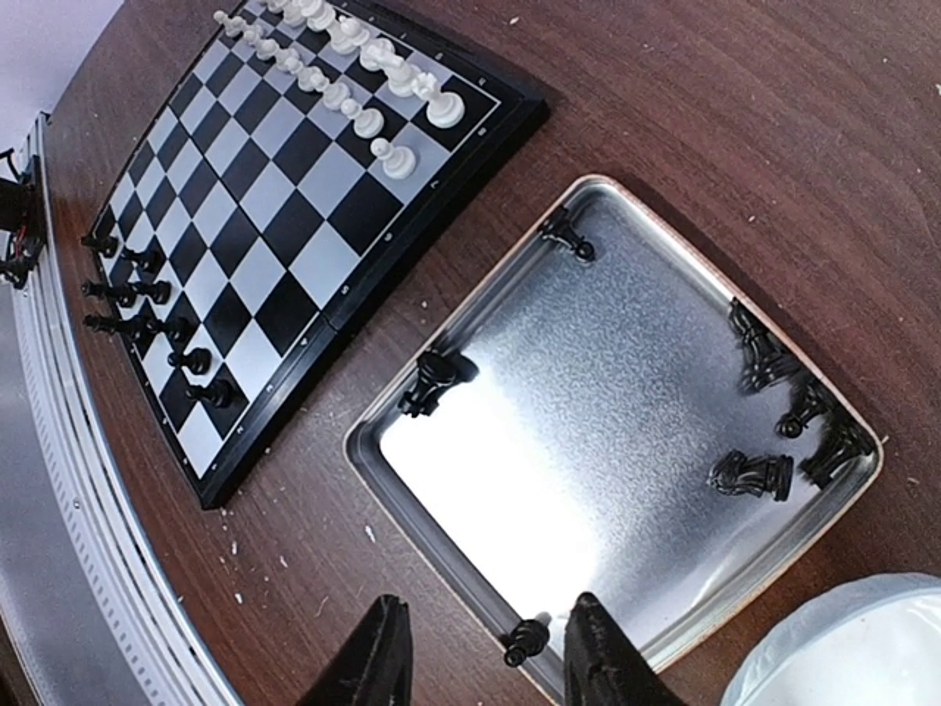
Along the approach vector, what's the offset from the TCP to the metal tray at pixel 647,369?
109 millimetres
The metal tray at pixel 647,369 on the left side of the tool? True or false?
False
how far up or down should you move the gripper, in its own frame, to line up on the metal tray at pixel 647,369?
Up by 3 millimetres
